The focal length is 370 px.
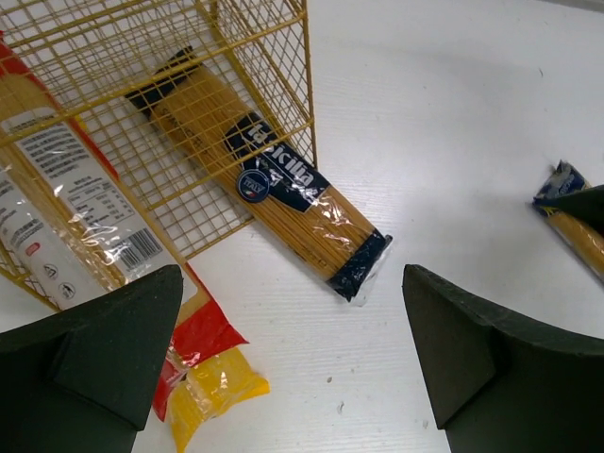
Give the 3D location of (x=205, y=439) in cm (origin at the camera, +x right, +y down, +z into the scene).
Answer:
(-8.6, 18.0, 31.7)

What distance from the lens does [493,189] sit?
433mm

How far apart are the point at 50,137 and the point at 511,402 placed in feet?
0.93

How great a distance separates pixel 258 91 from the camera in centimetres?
38.5

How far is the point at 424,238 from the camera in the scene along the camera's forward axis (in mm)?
400

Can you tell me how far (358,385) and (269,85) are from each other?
1.046 ft

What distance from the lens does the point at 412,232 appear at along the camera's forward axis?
0.40 metres

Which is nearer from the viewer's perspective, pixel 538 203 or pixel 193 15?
pixel 193 15

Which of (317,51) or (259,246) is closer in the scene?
(259,246)

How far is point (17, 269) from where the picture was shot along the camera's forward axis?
253 millimetres

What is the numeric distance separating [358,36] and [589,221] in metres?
0.31

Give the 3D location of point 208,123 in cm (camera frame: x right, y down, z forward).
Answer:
(-8.8, -9.9, 33.6)

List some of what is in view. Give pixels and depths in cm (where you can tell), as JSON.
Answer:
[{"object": "plain yellow bag", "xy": [213, 392], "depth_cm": 29.4}, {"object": "dark blue label", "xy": [284, 184], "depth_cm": 34.0}, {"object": "red-edged clear bag", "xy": [80, 218]}]

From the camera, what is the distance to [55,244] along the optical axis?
0.23 metres

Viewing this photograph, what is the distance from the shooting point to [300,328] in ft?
1.16

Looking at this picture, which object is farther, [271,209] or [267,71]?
[267,71]

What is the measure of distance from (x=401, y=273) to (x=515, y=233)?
0.16 metres

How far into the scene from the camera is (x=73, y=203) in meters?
0.23
